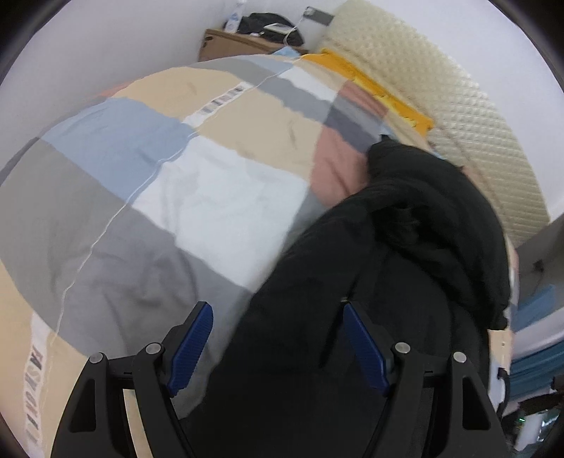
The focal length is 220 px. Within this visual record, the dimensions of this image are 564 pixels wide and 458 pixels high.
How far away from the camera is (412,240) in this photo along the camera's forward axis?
252 millimetres

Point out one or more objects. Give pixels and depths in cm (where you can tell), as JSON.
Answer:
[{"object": "patchwork duvet", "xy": [148, 183], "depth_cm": 21.2}, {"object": "headboard", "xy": [469, 116]}, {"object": "black coat", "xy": [405, 254], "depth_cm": 26.4}]

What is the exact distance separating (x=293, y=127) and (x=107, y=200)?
33.9 centimetres

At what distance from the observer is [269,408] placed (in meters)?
0.114

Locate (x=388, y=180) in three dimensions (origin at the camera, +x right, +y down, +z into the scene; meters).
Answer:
(0.149, -0.090, 0.263)

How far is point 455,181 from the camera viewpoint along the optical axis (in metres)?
0.249

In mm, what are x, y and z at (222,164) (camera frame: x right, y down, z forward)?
(-76, -107, 265)

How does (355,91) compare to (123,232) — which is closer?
(123,232)

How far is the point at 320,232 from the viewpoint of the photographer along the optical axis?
197 millimetres

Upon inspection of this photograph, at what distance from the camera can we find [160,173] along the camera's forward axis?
223mm

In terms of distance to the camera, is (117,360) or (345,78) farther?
(345,78)

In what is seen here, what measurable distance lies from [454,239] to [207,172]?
350mm

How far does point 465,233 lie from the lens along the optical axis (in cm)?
23.0

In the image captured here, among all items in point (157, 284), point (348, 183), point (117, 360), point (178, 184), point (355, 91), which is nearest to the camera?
point (117, 360)

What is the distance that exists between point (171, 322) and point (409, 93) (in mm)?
1216

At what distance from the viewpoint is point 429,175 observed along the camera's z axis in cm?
25.1

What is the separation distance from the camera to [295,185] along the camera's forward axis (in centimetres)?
29.3

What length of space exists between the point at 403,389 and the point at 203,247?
0.201 m
